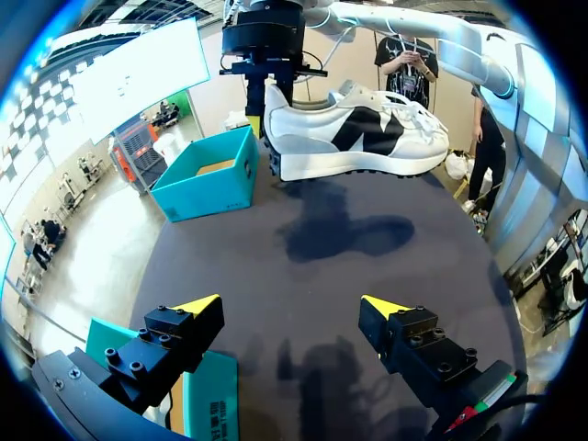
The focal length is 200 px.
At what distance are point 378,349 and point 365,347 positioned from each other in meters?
0.251

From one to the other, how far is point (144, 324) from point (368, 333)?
0.506 m

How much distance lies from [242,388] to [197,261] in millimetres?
321

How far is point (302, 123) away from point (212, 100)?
2638mm

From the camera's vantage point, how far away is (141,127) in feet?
6.754

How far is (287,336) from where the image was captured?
302mm

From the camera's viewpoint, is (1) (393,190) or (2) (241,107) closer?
(1) (393,190)

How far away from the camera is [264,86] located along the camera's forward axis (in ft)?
0.642

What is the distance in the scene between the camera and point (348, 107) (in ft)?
0.605

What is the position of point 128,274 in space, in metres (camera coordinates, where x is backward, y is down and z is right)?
(-1.495, 0.533, -1.776)

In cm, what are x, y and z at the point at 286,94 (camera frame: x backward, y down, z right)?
(-19.4, -15.6, -0.7)

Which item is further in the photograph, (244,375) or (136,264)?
(136,264)

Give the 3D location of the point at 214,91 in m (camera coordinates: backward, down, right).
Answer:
(-1.953, -1.748, -1.016)

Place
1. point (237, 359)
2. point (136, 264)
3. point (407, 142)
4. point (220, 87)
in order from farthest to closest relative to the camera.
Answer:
point (220, 87) → point (136, 264) → point (237, 359) → point (407, 142)

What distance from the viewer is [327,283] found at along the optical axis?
1.194ft

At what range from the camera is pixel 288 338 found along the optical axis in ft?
0.983

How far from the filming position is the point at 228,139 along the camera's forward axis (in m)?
0.743

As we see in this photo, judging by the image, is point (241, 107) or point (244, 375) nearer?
point (244, 375)

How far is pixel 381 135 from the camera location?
0.196 metres

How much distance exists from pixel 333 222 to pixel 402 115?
12.27 inches

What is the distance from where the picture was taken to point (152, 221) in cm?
203.8

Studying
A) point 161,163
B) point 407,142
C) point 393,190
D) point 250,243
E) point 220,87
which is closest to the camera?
point 407,142

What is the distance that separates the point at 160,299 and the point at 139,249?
198.2cm
